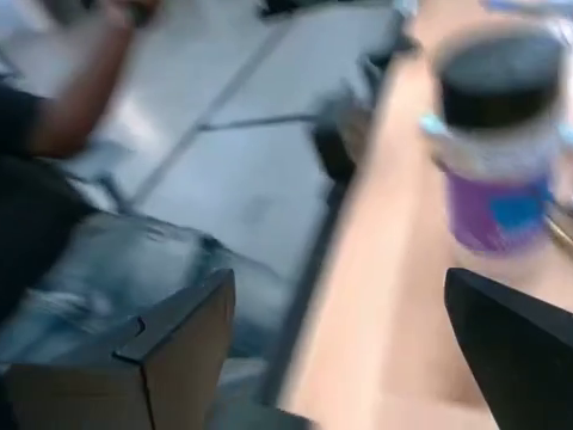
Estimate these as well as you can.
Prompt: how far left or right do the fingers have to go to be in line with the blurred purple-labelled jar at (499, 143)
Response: right: 6.3 cm

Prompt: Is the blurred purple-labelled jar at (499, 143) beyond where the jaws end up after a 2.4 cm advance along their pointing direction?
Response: yes

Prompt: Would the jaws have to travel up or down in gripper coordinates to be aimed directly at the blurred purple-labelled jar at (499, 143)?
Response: up

